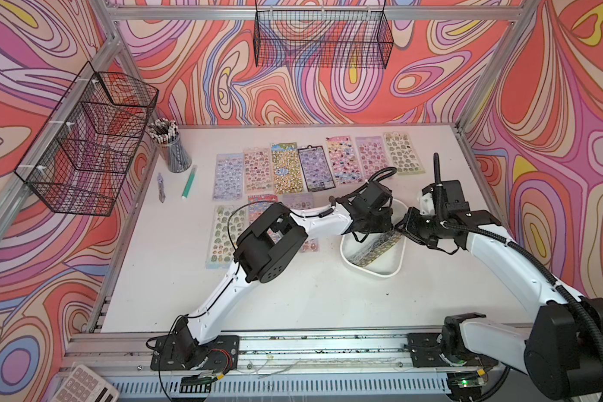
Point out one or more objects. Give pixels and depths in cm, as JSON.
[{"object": "mesh pen cup with pens", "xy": [164, 133], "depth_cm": 96.5}, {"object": "white keypad device", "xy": [80, 384], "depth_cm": 69.3}, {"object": "blue grey pen", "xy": [160, 179], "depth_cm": 105.4}]
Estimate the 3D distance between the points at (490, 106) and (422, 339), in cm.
79.2
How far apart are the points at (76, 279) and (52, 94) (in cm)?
45.7
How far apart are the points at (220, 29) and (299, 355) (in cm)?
92.6
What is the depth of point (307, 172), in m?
1.090
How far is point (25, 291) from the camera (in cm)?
64.9
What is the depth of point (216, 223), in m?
0.969
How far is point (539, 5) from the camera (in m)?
0.875
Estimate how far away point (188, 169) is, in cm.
109.1
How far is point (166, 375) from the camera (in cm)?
72.2
